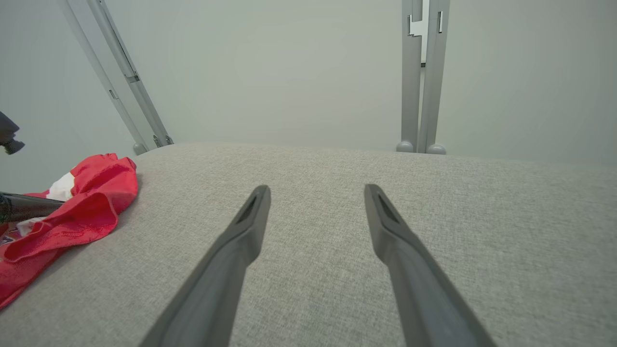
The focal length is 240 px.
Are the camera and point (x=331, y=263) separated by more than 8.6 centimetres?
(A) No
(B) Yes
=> (B)
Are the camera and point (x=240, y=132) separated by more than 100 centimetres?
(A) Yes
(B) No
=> (B)
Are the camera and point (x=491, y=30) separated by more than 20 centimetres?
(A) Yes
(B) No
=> (A)
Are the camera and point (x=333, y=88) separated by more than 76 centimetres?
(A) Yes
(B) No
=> (B)
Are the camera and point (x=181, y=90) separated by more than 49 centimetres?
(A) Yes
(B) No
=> (A)
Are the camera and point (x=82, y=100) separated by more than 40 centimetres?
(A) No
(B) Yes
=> (B)
